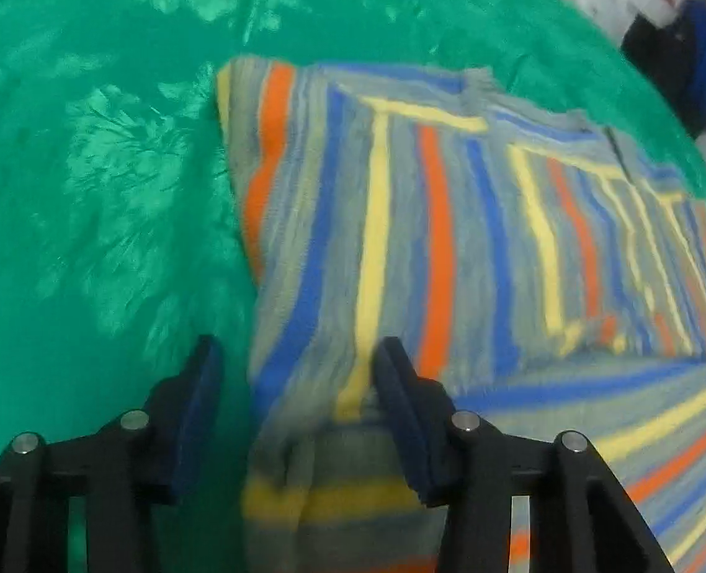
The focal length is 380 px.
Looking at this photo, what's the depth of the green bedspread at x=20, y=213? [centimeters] 10.1 centimeters
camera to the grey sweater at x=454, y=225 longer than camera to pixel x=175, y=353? Yes
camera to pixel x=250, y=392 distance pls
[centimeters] 10.7 centimeters
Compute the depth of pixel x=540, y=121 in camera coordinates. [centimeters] 21.7 centimeters
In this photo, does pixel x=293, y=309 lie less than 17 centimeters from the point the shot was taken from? Yes
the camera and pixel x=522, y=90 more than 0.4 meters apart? No
